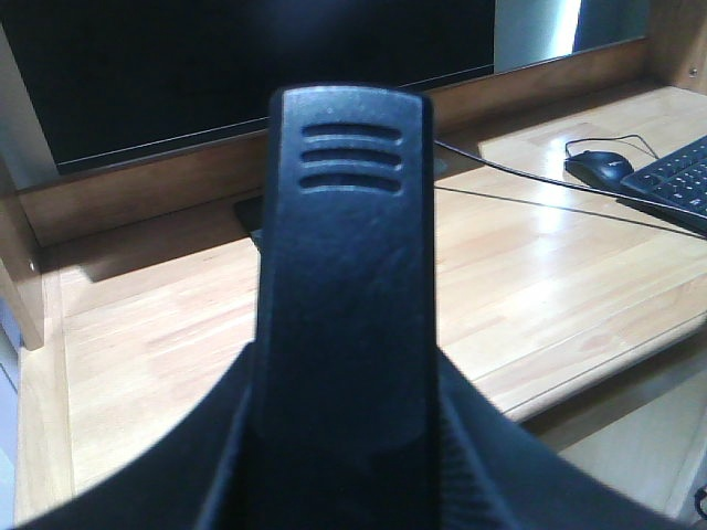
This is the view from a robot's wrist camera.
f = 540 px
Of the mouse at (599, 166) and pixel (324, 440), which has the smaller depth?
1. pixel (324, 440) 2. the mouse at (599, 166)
1.
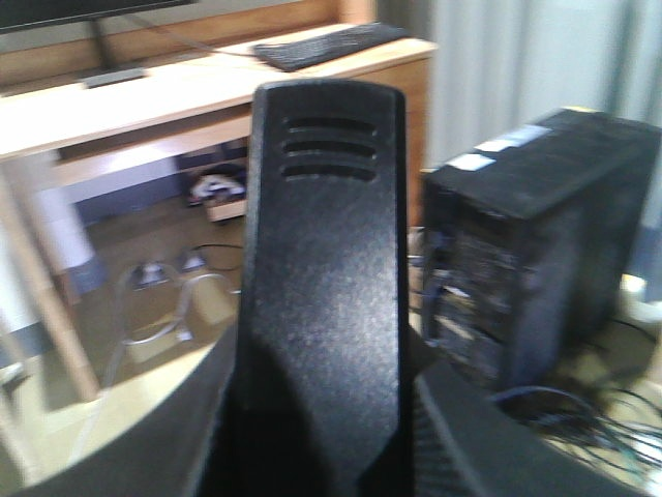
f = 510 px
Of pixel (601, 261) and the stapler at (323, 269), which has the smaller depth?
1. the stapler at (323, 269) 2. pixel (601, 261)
1.
